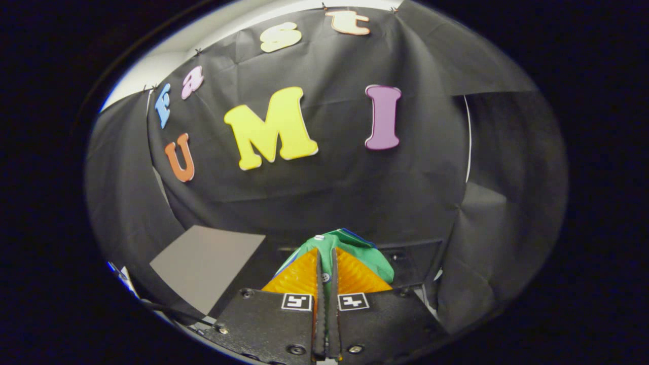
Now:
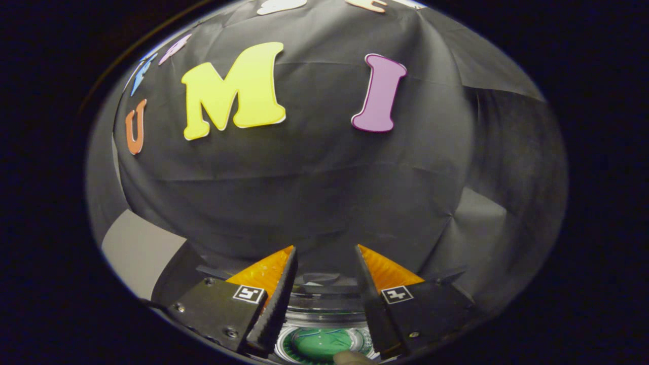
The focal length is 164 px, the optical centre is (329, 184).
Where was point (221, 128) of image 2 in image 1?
[271, 160]
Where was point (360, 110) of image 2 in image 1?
[370, 134]
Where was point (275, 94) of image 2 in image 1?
[307, 132]
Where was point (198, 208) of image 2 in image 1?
[252, 221]
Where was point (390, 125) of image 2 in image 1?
[397, 142]
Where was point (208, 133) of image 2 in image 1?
[260, 164]
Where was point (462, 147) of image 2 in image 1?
[457, 149]
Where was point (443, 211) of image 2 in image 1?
[451, 204]
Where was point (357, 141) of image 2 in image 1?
[372, 157]
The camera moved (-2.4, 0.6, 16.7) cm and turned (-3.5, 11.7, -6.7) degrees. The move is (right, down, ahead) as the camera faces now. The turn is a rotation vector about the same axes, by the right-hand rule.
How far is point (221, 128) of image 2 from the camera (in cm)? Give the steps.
Match in image 1: (271, 160)
Lens distortion: too large to triangulate
Depth ~ 37.2 cm
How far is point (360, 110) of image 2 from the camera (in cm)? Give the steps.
Match in image 1: (370, 134)
Lens distortion: too large to triangulate
Depth ~ 40.2 cm
